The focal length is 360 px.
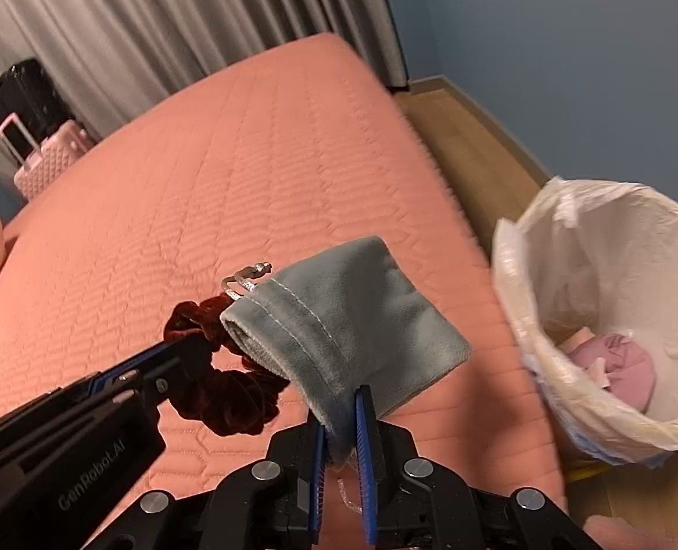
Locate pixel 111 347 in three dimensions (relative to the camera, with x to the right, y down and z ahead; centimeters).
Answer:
(-26.3, 7.6, 35.0)

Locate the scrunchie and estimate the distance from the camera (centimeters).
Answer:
(229,389), 15.9 centimeters

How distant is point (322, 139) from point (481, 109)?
3.547 ft

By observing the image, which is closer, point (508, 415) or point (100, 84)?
point (508, 415)

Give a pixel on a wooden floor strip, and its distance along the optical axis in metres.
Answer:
[473, 157], 1.175 metres

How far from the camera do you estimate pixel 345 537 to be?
17.7 cm

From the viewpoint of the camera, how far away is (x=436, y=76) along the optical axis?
1.56 m

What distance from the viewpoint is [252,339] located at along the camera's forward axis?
0.11m

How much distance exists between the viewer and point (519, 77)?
88.1cm

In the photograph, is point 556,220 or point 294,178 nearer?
point 556,220

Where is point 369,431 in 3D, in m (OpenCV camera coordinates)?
(0.008, 0.042, 0.090)

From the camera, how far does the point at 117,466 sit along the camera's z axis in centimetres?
6.1

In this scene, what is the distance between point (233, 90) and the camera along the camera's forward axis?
814 mm

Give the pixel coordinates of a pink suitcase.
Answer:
(49, 157)

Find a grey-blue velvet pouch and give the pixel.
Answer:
(345,325)

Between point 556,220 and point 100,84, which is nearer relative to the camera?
point 556,220

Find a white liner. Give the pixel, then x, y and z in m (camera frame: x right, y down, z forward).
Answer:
(630, 250), at (0.319, -0.038, 0.301)

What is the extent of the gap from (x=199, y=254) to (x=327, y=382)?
13.09 inches

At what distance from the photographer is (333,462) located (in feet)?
0.34

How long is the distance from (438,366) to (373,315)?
0.03 metres

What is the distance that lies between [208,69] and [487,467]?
1.81 m

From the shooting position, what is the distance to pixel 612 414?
0.15 metres

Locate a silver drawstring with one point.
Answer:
(248, 274)
